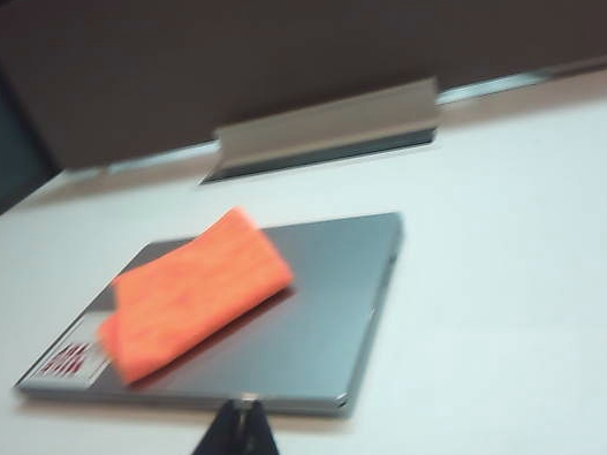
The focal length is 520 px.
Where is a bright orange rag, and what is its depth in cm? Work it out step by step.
Pixel: (175, 300)
Endpoints: (102, 346), (267, 238)
Size in the image = sqrt((267 - 102)**2 + (346 - 238)**2) = 197 px
Physical size ~ 17.8 cm
Distance = focal length * physical size / size in the image = 520 * 17.8 / 197 = 47.0 cm
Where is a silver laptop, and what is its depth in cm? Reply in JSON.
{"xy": [293, 355], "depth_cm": 38.7}
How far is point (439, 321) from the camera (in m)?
0.39
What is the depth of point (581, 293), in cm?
37.0
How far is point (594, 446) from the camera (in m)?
0.27
